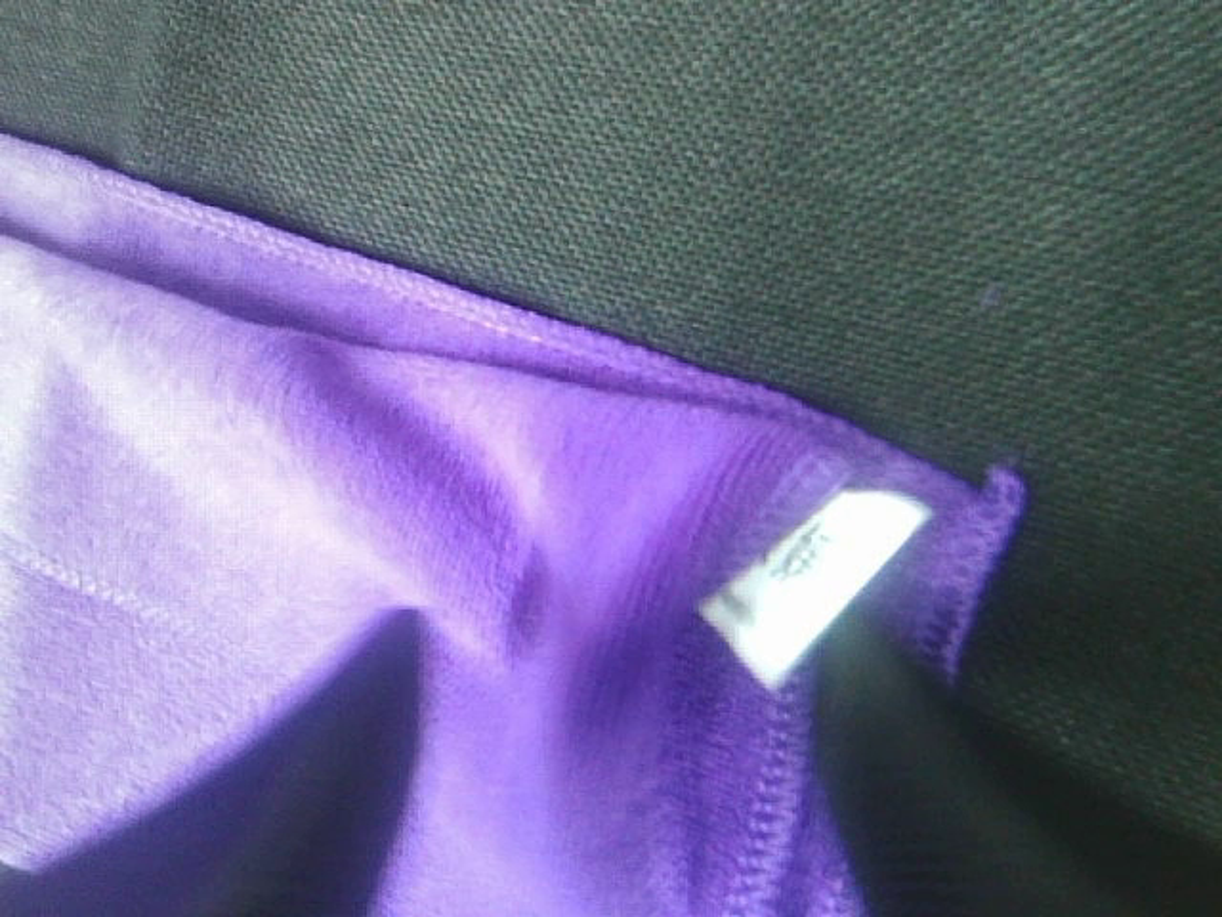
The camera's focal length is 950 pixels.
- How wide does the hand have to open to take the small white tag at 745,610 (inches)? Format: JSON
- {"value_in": 0.4}
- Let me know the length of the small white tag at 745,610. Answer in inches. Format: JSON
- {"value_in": 1.1}
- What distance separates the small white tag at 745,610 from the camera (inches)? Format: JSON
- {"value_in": 4.8}
